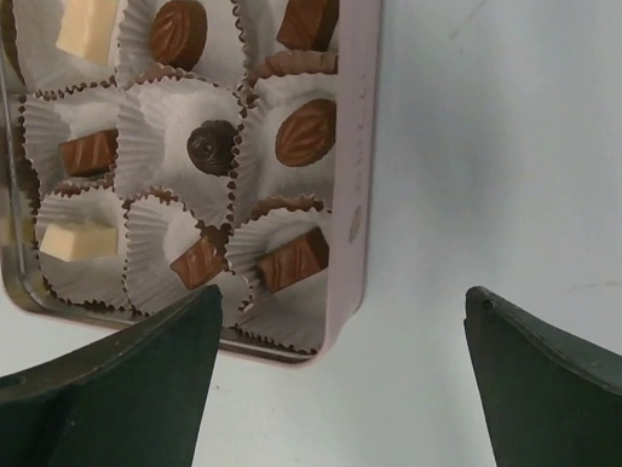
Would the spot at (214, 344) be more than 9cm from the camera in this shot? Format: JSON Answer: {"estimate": true}
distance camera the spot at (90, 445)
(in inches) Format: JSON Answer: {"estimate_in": 3.0}
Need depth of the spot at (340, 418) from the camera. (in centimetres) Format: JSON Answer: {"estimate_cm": 27.0}
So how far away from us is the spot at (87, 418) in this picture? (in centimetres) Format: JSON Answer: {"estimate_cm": 7.6}
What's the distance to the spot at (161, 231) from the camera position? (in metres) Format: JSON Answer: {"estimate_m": 0.229}
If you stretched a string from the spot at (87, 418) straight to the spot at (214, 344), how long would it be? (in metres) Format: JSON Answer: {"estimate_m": 0.068}
